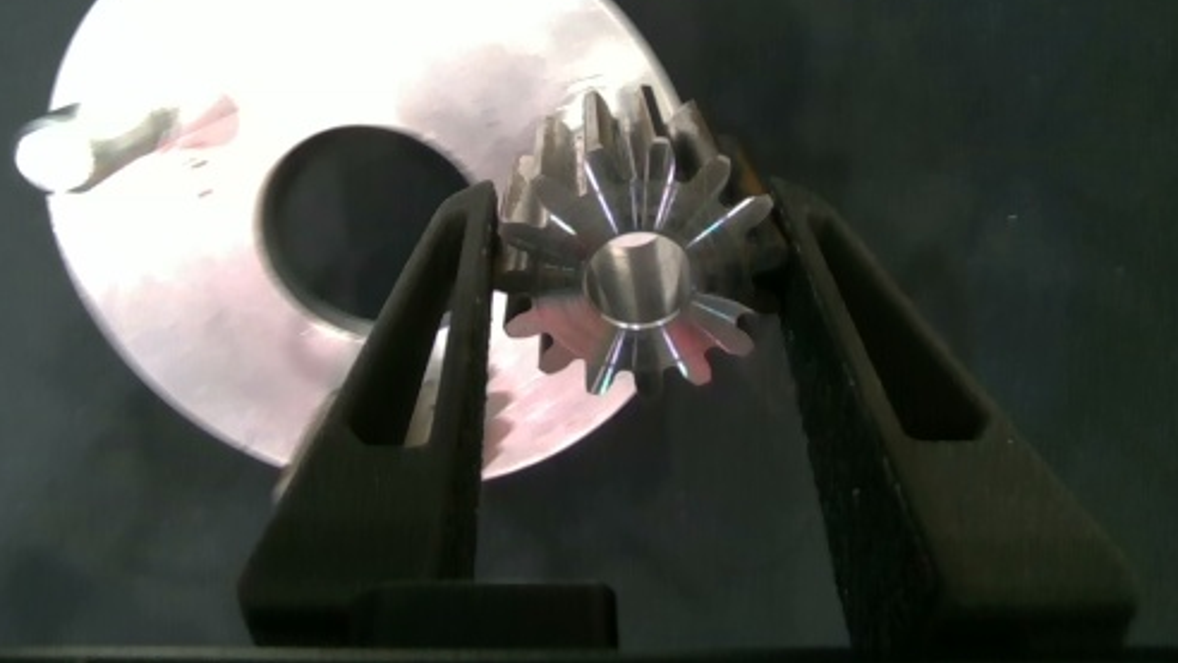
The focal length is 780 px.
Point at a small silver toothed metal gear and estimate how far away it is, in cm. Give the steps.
Pixel: (623, 274)
Edges: (504, 240), (745, 240)
Size in the image = 745 - 504 = 241 px
Actual size: about 3.3 cm
Depth = focal length * actual size / size in the image = 780 * 3.3 / 241 = 10.7 cm
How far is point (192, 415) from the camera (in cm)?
18.2
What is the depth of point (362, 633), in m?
0.060
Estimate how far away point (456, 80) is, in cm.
15.1
